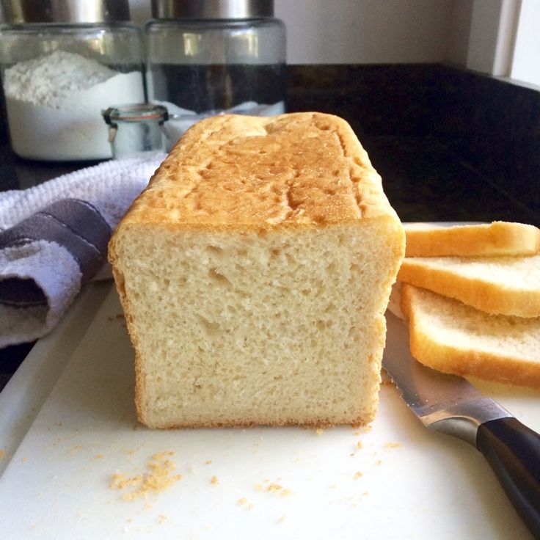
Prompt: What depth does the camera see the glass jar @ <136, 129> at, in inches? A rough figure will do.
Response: Depth: 29in.

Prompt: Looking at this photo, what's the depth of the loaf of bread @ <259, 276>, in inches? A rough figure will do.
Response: About 16in.

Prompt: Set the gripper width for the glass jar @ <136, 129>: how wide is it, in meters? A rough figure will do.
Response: Best guess: 0.05m.

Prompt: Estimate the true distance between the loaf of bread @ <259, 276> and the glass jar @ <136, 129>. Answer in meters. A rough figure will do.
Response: Looks like 0.35m.

